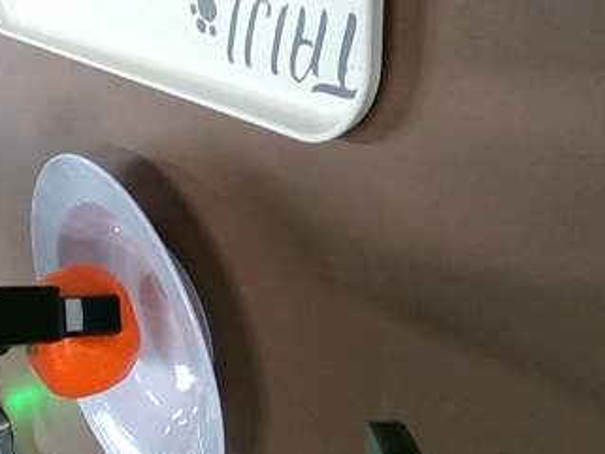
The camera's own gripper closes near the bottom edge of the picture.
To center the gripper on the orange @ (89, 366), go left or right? left
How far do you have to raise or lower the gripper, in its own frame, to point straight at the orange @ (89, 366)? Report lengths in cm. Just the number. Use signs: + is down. 8.3
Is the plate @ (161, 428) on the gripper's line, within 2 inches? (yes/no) no
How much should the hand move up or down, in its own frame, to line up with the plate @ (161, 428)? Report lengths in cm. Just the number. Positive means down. 13.0
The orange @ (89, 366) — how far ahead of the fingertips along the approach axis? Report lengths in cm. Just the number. 24.7
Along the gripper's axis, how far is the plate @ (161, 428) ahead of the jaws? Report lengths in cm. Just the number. 26.6
